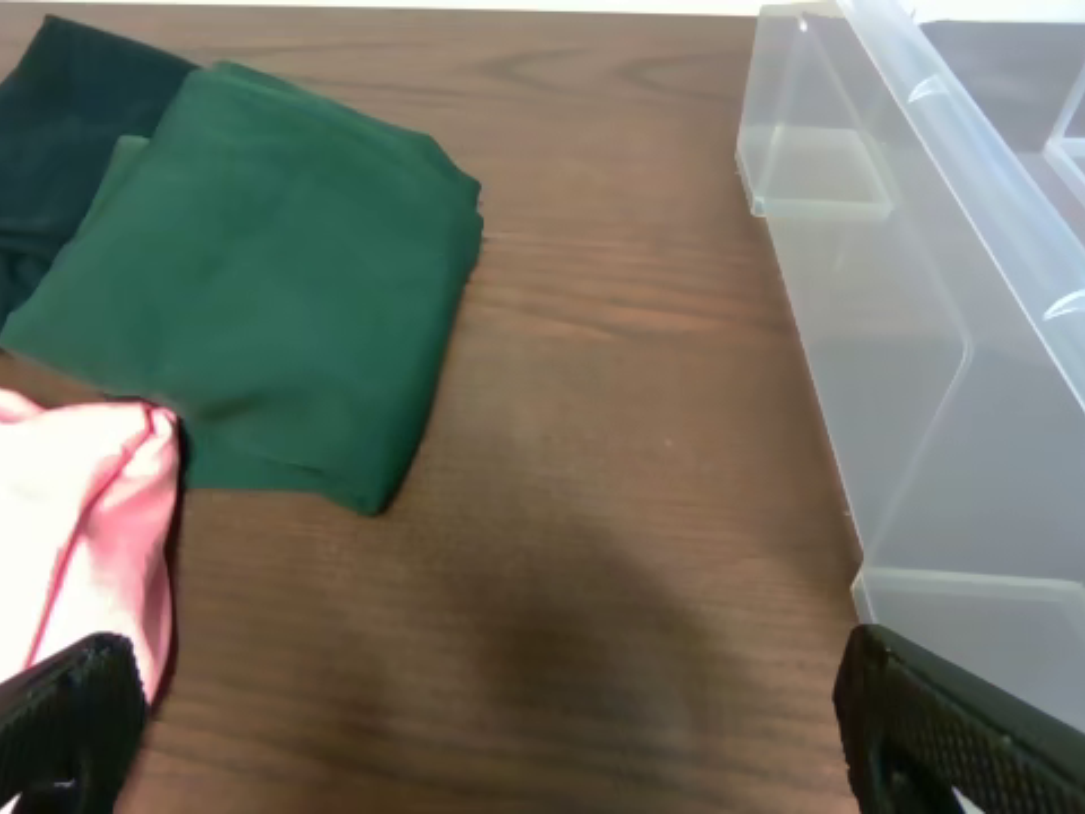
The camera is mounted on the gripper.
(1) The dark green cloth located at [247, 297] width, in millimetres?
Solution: 125 millimetres.
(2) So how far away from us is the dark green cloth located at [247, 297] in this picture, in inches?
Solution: 9.4 inches.
